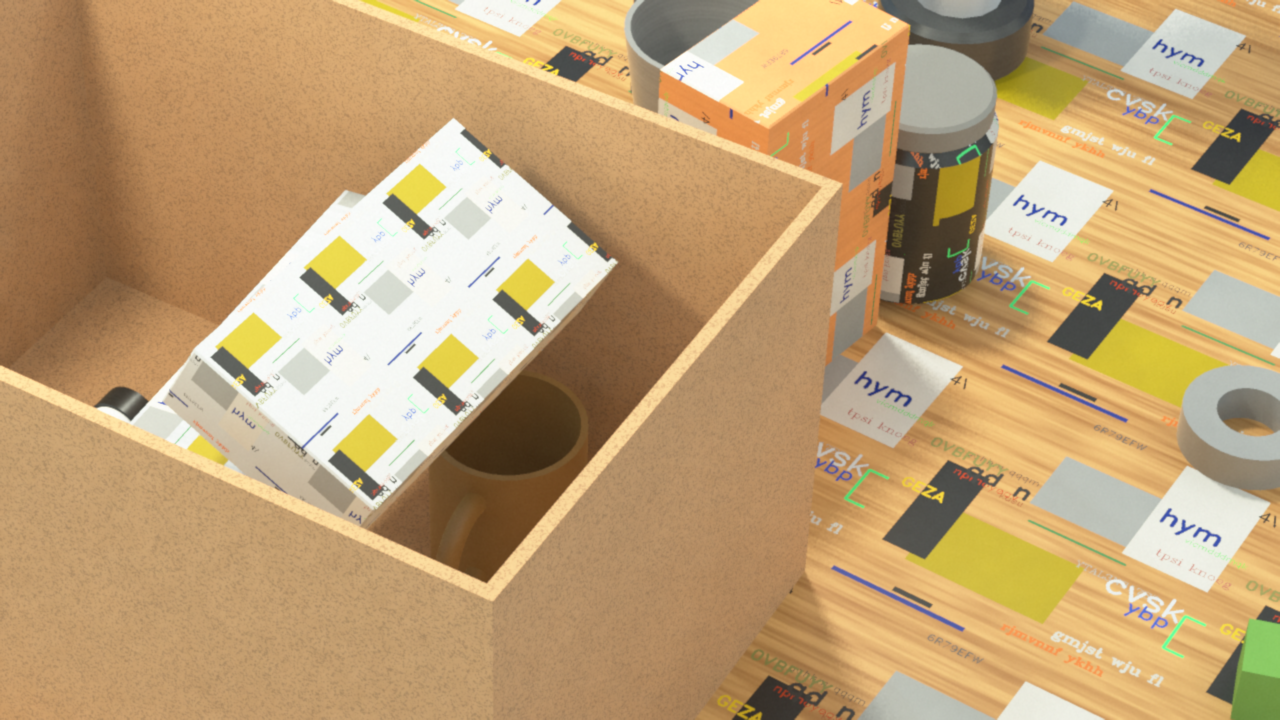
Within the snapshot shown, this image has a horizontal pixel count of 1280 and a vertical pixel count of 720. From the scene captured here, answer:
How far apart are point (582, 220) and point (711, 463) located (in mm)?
147

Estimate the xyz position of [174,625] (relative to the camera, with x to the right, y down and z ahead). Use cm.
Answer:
(-17.3, 9.9, 116.1)

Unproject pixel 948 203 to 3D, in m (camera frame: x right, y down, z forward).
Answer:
(0.144, -0.073, 1.452)

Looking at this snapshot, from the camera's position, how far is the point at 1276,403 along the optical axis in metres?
1.433

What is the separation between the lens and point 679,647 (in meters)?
1.250

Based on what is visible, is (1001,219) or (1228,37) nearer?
(1001,219)

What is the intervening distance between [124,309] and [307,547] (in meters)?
0.418

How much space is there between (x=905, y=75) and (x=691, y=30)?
5.41 inches

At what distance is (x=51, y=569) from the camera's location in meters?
1.181

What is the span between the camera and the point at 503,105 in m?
1.281

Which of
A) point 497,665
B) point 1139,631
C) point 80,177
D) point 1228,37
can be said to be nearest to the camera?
point 497,665

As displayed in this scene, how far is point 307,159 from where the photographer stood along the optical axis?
1365 mm

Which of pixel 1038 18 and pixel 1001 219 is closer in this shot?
pixel 1001 219

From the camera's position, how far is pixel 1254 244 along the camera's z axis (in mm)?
1541

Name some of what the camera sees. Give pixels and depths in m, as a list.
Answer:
- box (390, 331): 1.187 m

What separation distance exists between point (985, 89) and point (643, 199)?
24.4 centimetres

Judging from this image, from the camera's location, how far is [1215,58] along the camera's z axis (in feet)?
5.419

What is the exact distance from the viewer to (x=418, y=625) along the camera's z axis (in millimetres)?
1081
